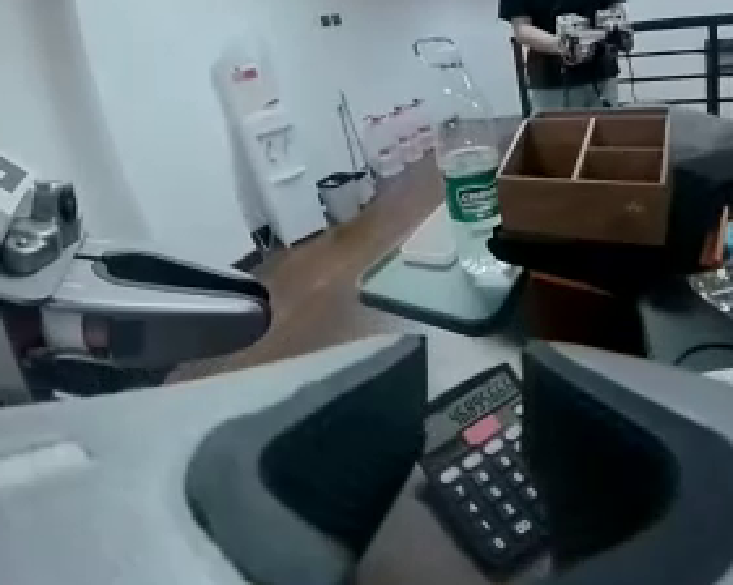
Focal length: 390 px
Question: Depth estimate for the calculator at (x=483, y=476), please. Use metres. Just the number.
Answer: 0.321

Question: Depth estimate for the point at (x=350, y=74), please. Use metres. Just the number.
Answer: 2.887

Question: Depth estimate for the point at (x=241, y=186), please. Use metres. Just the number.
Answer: 2.493

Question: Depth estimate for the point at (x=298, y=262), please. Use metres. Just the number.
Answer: 2.431

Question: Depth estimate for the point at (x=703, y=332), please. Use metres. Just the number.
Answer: 0.272

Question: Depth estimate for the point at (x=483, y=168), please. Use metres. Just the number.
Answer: 0.465

